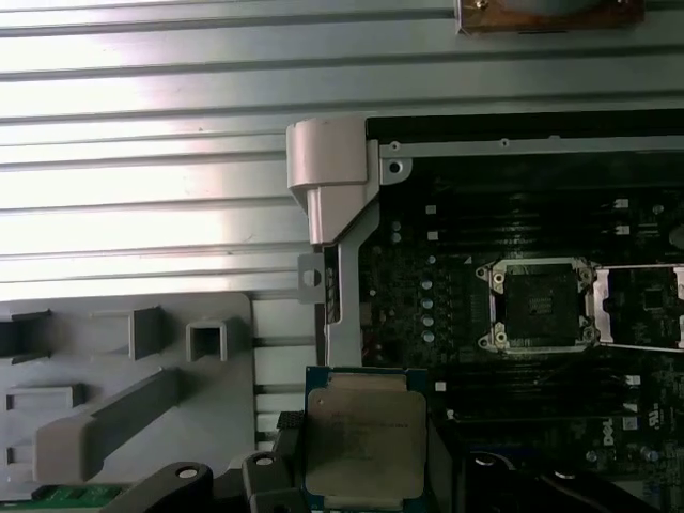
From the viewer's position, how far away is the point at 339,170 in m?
0.191

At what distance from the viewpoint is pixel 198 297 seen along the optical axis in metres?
0.357

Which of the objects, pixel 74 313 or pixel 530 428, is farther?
pixel 74 313

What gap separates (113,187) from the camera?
0.366 m

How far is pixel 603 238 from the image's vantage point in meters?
0.336

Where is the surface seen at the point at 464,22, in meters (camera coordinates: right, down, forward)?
(0.106, -0.203, 0.359)

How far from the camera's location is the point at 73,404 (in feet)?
1.120

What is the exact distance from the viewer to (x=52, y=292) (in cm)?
36.3

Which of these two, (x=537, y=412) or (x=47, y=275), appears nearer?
(x=537, y=412)

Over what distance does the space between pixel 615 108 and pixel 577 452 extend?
292 millimetres

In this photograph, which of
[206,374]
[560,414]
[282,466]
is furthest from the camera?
[206,374]

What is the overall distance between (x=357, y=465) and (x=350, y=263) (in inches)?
3.57

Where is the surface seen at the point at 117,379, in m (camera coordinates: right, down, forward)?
(-0.187, 0.100, 0.353)

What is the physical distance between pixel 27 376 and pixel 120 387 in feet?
0.262

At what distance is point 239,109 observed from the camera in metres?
0.367

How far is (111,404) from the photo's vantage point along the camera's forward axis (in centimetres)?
25.4

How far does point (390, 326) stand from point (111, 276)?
0.792 ft
